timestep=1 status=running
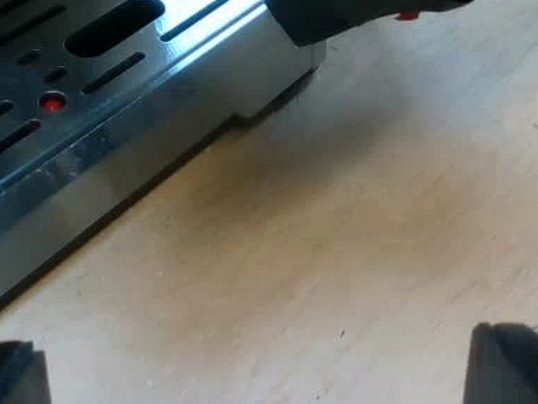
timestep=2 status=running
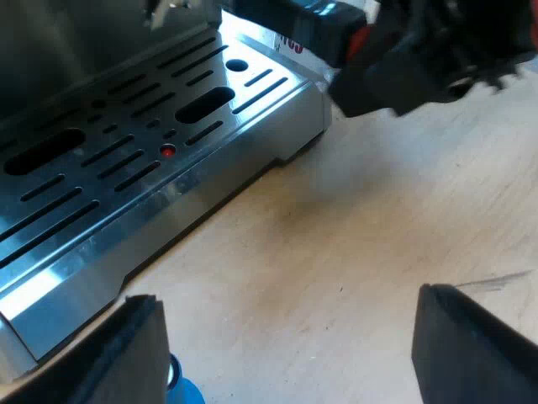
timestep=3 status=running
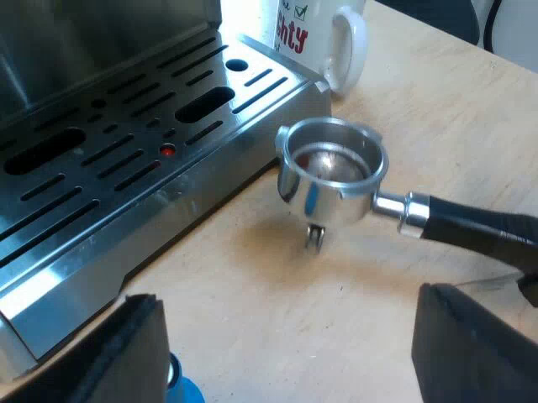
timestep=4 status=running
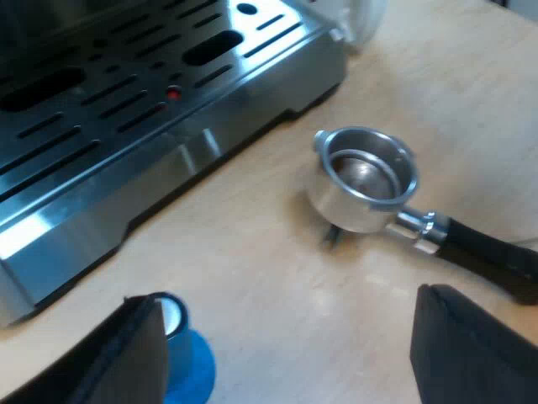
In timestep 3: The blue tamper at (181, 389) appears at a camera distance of 237 mm.
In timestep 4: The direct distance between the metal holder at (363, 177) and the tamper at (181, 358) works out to 158 mm.
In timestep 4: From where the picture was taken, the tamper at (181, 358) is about 225 mm away.
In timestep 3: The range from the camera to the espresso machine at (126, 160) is 337 mm.
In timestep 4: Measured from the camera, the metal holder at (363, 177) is 315 mm away.
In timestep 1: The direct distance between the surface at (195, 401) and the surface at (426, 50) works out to 267 mm.
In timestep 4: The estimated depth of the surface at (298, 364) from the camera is 282 mm.
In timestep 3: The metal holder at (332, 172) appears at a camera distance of 335 mm.
